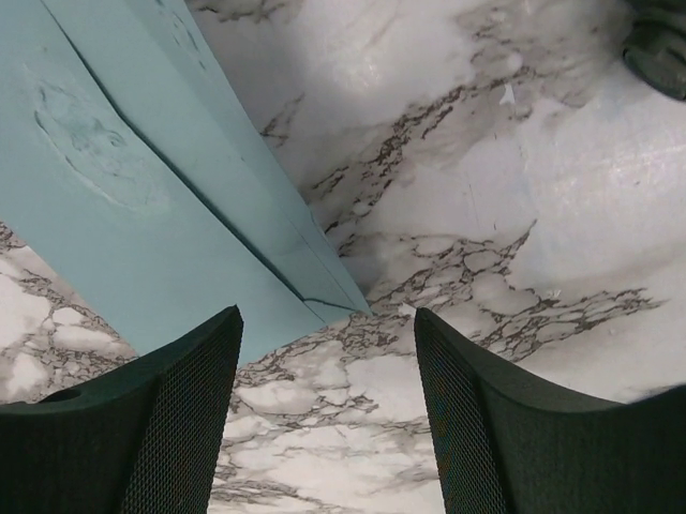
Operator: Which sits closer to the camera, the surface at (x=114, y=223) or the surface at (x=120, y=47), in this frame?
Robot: The surface at (x=120, y=47) is closest.
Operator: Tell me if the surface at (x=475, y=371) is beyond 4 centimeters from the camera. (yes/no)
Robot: Yes.
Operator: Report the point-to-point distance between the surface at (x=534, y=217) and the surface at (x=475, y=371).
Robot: About 7.9 centimeters, straight-line.
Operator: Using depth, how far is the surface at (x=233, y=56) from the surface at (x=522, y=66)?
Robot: Just about 9.0 centimeters.
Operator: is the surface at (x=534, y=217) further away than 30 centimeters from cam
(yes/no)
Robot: No.
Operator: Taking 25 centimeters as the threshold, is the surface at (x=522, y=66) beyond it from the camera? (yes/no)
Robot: No.
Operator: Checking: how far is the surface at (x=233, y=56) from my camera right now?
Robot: Roughly 13.4 centimeters.
